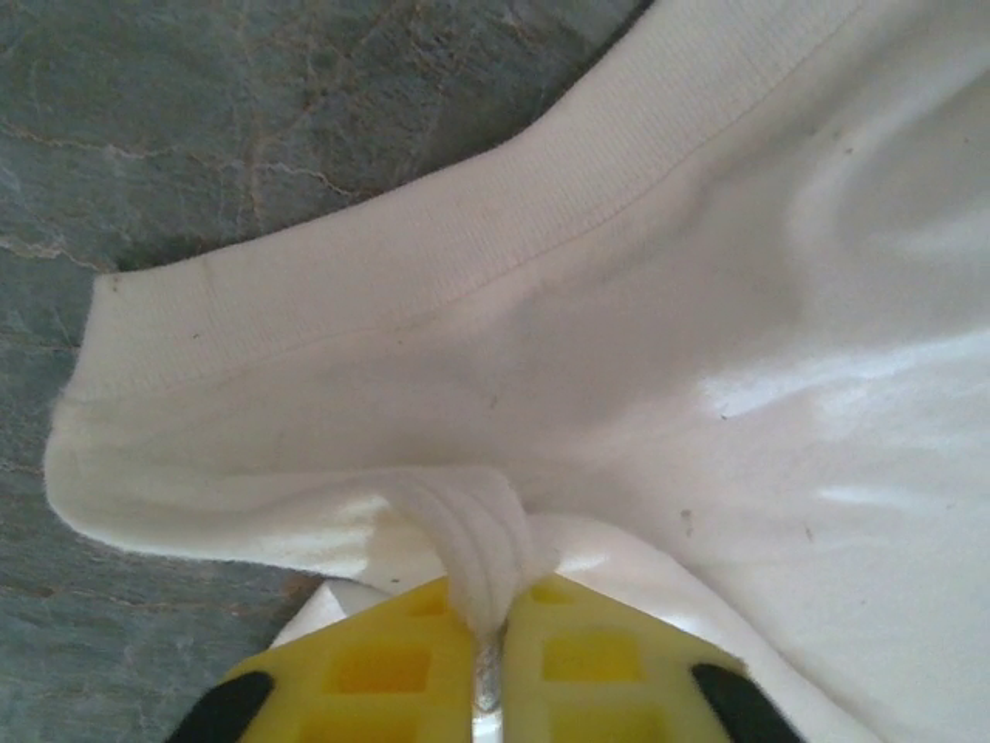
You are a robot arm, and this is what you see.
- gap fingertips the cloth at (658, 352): 6 cm.
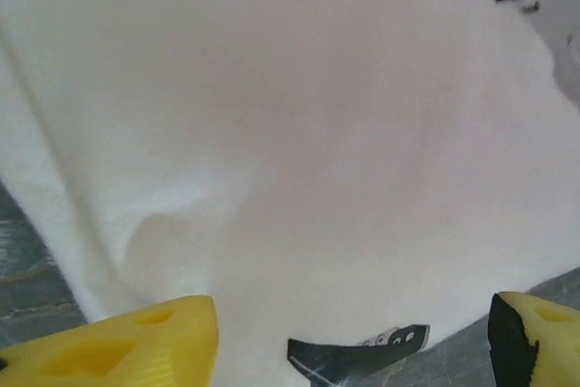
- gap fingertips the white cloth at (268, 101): 7 cm.
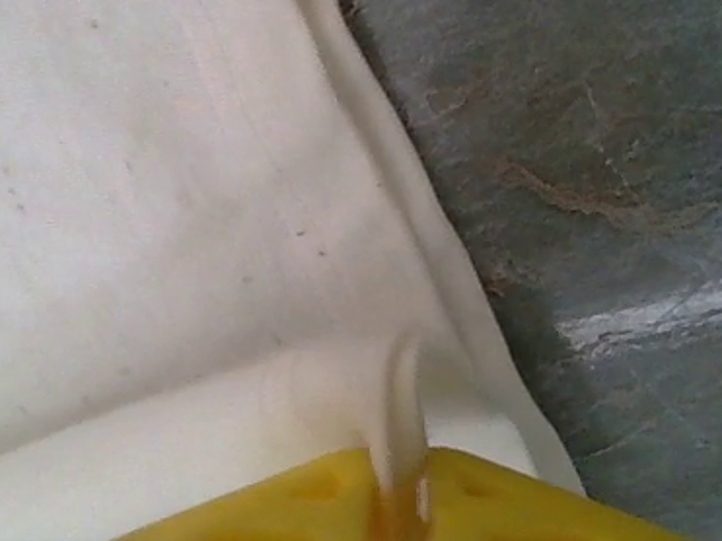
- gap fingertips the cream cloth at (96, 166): 8 cm.
